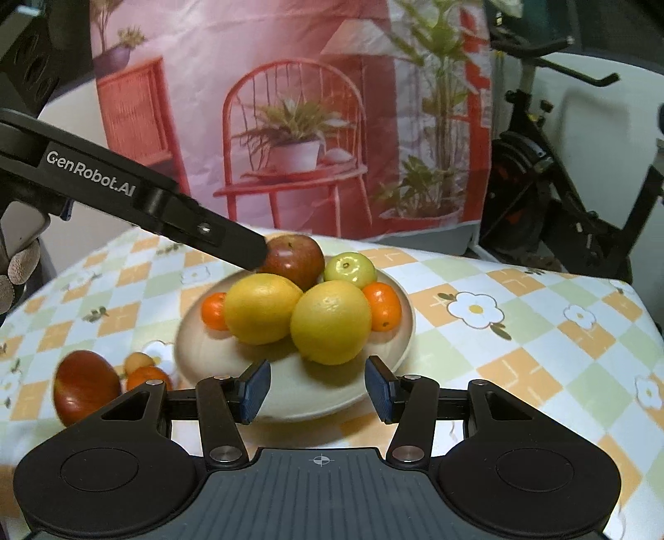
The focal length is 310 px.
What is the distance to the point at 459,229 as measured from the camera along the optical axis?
113.0cm

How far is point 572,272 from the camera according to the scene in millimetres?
817

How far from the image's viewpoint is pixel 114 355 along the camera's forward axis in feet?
0.855

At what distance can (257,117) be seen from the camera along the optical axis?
74.3cm

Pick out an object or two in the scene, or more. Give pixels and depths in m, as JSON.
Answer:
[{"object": "plate", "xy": [409, 328], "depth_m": 0.224}, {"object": "checked cloth", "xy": [519, 332], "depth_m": 0.232}, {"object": "small orange", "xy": [214, 310], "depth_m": 0.264}, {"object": "dark red fruit", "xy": [85, 391], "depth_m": 0.166}]

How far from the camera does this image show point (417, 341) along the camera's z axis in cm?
24.4

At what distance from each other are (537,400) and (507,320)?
94mm

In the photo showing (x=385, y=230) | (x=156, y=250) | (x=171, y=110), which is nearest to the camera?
(x=156, y=250)

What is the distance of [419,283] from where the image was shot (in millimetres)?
314

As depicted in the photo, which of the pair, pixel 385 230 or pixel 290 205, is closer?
pixel 290 205

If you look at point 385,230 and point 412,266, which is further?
point 385,230

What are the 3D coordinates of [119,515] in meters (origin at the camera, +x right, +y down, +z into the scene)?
(-0.034, 0.038, 0.034)

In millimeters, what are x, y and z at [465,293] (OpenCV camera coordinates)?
(150, 3, 289)

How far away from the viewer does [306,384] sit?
0.712 feet

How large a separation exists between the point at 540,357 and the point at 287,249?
242 mm

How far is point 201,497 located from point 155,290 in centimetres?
36.4

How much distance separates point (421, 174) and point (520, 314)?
82.7cm

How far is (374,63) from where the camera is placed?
71.8 centimetres
